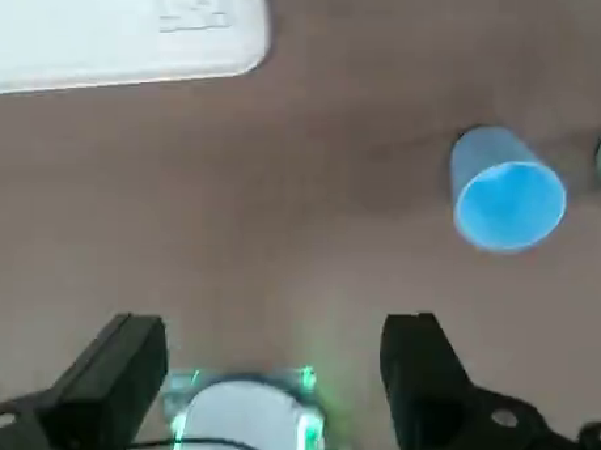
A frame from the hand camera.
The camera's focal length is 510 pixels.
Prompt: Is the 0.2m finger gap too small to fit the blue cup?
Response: no

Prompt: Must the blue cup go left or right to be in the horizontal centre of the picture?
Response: left

